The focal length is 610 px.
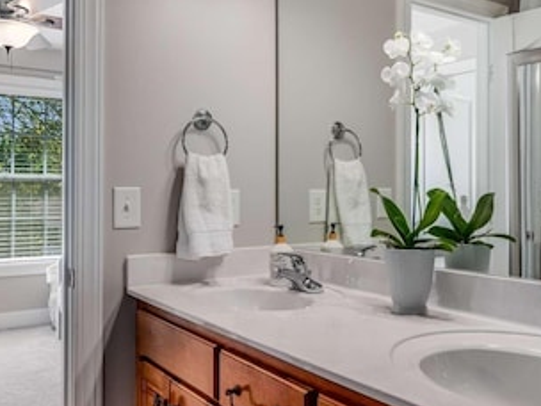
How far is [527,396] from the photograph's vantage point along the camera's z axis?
1154mm

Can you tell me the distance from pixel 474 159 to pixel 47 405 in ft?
9.51

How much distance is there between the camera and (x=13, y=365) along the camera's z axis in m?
4.31

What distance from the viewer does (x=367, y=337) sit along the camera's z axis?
4.25ft

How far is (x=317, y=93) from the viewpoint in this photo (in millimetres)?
2129

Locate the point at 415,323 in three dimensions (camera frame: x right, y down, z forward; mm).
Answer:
(348, 285, 1436)

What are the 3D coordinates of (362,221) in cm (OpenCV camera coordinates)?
(30, 6, 196)

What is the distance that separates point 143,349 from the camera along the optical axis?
1908 mm

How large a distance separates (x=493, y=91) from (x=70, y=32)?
4.08 ft

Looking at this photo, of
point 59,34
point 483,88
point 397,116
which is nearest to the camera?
point 483,88

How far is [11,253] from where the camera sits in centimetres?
548

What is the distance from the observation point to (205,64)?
2.12 m

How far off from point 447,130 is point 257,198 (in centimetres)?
82

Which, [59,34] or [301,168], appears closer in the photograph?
[301,168]

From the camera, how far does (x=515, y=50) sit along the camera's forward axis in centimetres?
144

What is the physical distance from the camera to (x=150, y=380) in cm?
185

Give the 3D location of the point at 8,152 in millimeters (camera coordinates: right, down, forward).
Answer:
(-2232, -440, 5441)

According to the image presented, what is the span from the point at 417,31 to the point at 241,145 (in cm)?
76

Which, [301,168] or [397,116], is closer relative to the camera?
[397,116]

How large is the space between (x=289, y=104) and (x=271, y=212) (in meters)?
0.40

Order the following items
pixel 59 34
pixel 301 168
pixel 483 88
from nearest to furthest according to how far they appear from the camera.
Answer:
1. pixel 483 88
2. pixel 301 168
3. pixel 59 34

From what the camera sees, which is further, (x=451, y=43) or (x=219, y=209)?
(x=219, y=209)

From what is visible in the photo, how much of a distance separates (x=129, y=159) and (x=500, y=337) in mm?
1241
